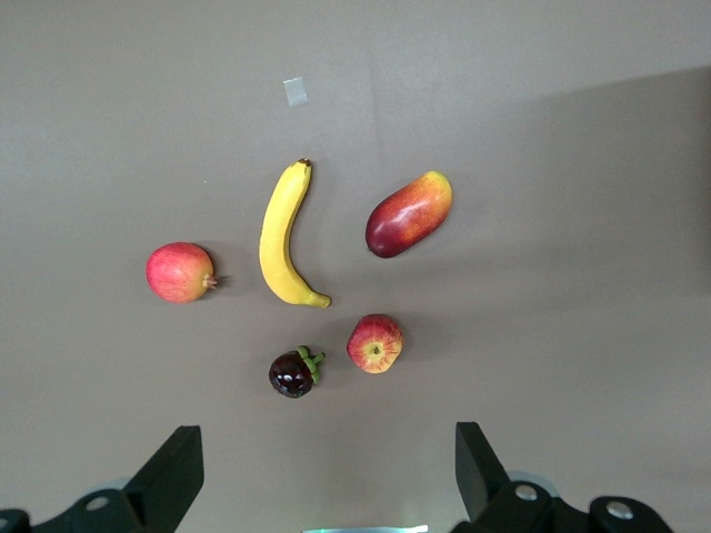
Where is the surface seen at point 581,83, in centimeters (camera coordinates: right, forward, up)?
(26.1, 50.0, 22.0)

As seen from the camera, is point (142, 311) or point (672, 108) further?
point (142, 311)

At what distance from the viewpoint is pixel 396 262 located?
567 millimetres

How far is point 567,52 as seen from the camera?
1.619 feet

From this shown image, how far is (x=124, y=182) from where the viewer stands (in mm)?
570

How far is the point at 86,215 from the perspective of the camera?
0.585 m

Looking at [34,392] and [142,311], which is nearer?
[142,311]

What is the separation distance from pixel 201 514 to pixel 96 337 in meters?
0.330

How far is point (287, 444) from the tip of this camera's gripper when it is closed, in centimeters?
52.9

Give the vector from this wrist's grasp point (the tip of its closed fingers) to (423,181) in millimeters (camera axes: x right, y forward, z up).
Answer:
(86, 337, 167)

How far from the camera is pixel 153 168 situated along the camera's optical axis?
1.845 ft

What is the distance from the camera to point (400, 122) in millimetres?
526

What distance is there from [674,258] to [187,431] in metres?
0.603

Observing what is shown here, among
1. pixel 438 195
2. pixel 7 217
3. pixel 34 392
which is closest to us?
pixel 438 195

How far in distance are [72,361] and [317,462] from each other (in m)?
0.397

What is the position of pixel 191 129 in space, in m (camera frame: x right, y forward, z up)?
(-0.214, 0.547, 0.181)

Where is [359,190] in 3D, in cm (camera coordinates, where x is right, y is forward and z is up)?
(0.1, 54.9, 10.3)

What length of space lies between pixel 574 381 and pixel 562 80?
388 millimetres

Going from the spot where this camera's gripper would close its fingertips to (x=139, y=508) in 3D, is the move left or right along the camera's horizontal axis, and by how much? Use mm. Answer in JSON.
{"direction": "left", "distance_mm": 47}

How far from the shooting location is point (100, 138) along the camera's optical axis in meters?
0.558

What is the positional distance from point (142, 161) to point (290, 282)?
252mm

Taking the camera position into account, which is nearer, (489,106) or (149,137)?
(489,106)

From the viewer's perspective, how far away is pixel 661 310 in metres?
0.553

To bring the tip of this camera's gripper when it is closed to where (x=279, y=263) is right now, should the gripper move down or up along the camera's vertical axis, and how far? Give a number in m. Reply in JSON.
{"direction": "up", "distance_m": 0.072}

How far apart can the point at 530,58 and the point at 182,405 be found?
66.4 cm

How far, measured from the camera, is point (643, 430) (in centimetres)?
59.4

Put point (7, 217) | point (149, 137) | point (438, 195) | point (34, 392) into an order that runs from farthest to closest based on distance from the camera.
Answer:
1. point (34, 392)
2. point (7, 217)
3. point (149, 137)
4. point (438, 195)
